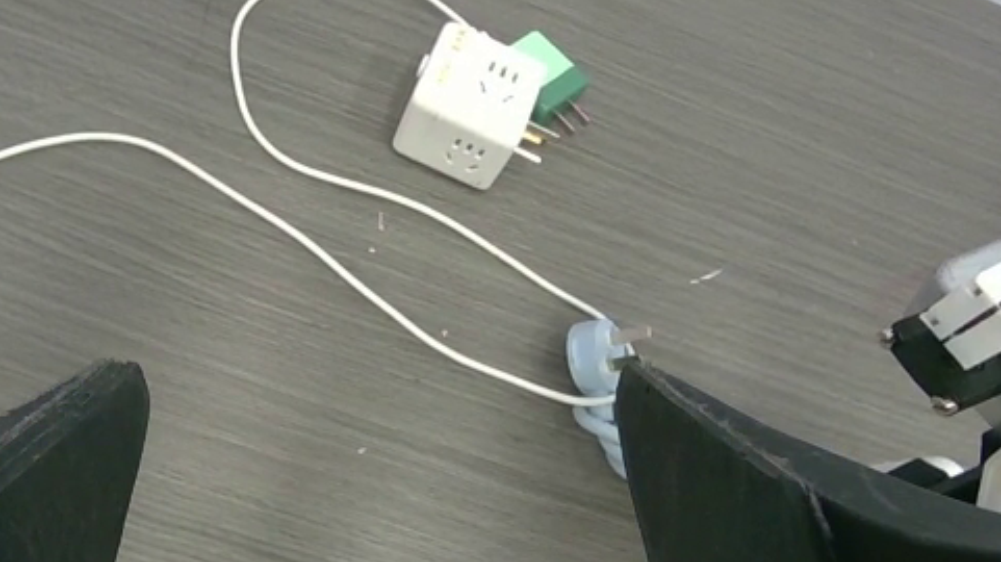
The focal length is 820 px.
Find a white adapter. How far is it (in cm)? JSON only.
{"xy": [477, 86], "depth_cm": 39.7}
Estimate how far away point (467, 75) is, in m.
0.398
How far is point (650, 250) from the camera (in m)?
0.454
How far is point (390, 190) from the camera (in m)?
0.430
